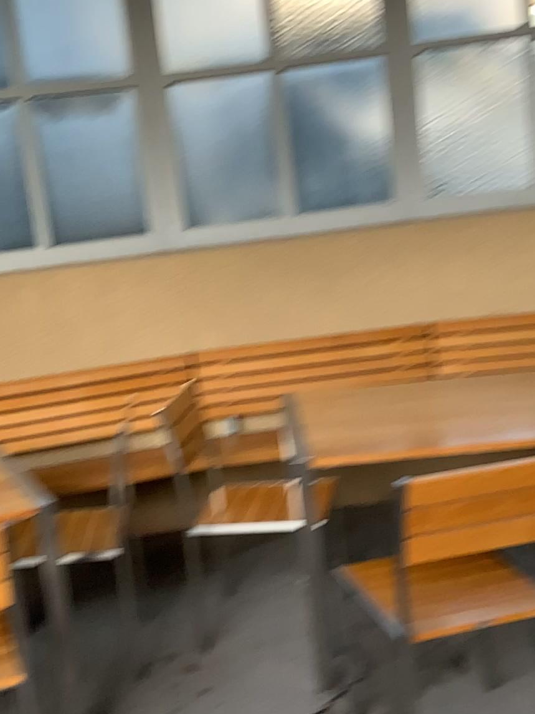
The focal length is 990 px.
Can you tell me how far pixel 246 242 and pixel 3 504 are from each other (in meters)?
2.14

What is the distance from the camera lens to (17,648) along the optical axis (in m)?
3.50

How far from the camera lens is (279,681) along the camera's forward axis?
3155mm

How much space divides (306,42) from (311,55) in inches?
2.6

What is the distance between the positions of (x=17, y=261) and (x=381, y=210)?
5.50ft

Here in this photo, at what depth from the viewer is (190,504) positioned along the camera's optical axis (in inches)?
139

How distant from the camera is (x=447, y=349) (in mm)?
4494

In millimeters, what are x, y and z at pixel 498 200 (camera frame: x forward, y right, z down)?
(4598, 1050, -713)

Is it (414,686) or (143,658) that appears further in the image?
(143,658)

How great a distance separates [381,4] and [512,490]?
2784mm

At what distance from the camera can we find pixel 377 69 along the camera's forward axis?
4.51 m

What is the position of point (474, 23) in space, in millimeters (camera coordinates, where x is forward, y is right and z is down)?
(4488, 925, -1492)

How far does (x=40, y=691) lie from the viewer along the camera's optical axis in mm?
3168

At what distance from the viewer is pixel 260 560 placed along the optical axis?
4206 millimetres

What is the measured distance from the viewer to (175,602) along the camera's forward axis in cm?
384

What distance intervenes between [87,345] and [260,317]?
2.57 ft

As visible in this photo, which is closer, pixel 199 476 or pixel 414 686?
pixel 414 686

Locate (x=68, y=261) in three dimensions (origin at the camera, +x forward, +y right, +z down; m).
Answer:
(4.36, -0.88, -0.43)

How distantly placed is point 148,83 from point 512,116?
165 cm

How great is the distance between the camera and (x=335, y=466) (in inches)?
116
